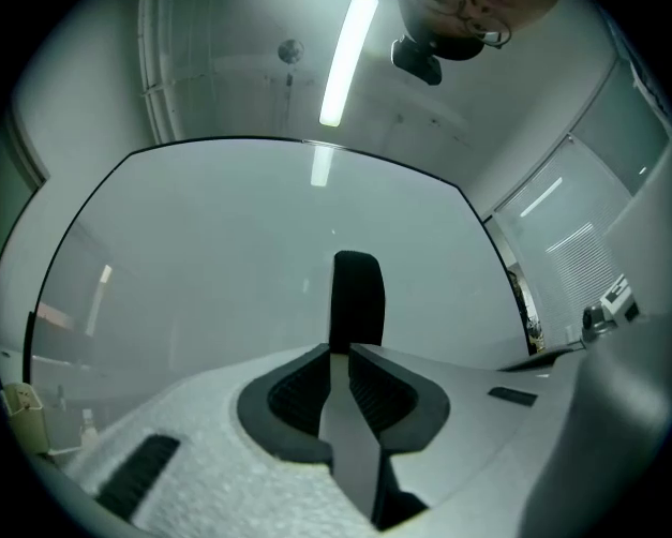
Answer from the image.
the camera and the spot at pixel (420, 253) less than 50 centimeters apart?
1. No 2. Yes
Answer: 2.
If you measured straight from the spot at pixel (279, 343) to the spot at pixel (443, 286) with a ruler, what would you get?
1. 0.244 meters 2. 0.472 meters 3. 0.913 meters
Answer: 1.
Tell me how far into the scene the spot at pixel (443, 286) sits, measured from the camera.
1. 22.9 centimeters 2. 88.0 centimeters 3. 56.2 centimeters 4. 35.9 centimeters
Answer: 1.
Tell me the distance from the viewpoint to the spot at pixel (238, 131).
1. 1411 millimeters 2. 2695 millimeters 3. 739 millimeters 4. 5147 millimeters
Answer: 1.
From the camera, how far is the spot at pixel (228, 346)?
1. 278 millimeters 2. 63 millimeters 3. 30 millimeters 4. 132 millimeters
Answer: 4.
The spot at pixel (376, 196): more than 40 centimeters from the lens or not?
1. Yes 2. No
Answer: 2.
